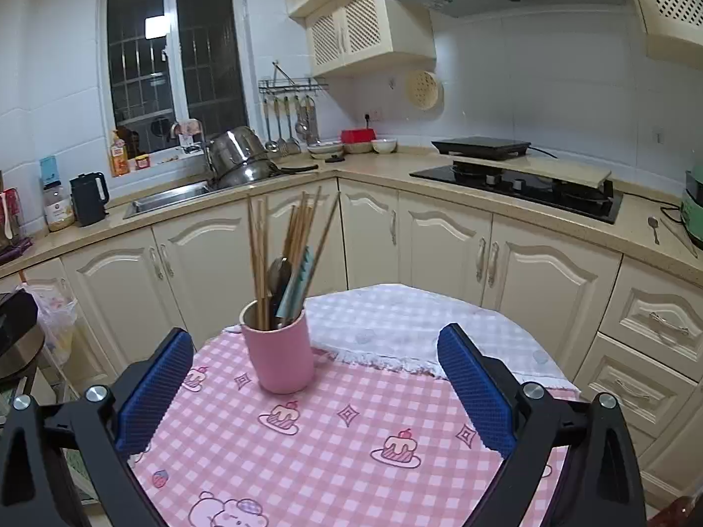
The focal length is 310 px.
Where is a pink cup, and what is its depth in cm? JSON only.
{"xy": [281, 355], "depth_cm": 34.4}
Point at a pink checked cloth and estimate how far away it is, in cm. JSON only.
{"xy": [367, 468], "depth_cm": 25.2}
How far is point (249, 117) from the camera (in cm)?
177.4
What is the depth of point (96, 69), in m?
1.157
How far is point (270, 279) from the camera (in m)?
0.401
